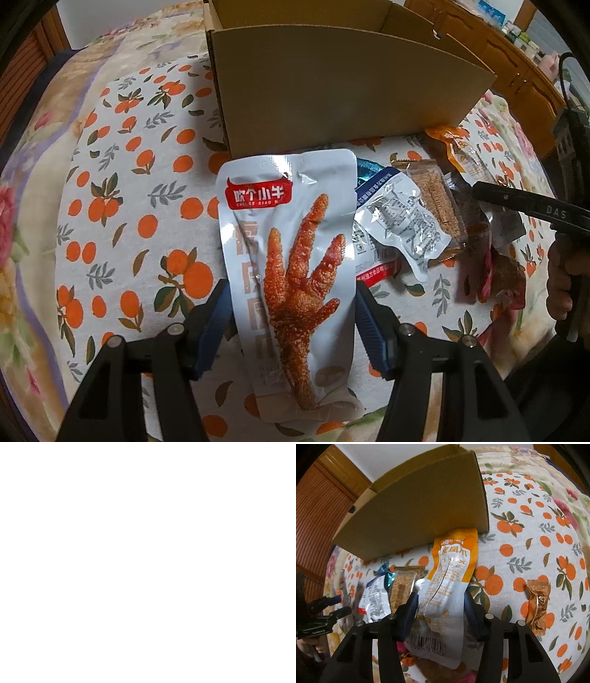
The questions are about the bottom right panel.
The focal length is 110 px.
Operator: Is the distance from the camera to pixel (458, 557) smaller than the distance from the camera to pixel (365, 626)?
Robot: no
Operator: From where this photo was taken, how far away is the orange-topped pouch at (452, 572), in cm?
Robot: roughly 11.6 cm
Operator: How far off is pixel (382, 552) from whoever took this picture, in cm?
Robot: roughly 22.1 cm
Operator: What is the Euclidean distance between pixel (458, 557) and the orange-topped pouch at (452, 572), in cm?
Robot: roughly 2.0 cm
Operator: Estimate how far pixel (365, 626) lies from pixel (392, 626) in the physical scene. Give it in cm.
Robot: roughly 2.3 cm
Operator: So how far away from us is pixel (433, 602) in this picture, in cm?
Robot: roughly 10.3 cm
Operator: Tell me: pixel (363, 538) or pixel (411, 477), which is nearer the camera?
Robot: pixel (411, 477)
